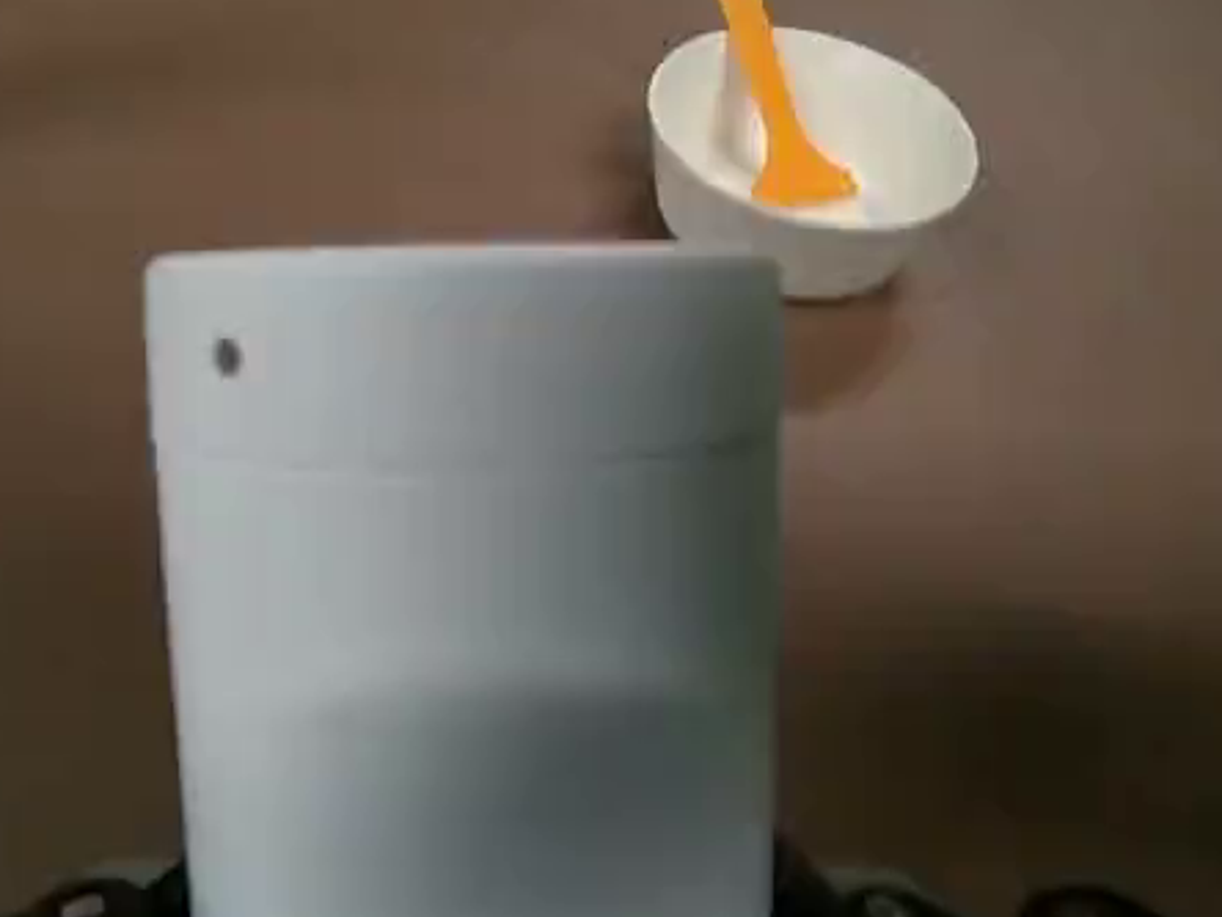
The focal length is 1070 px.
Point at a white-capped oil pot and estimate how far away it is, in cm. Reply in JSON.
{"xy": [466, 593], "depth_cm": 8.1}
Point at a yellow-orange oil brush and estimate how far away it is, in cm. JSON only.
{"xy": [791, 141], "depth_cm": 39.6}
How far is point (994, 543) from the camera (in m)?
0.328
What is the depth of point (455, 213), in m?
0.395
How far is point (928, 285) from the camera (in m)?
0.403
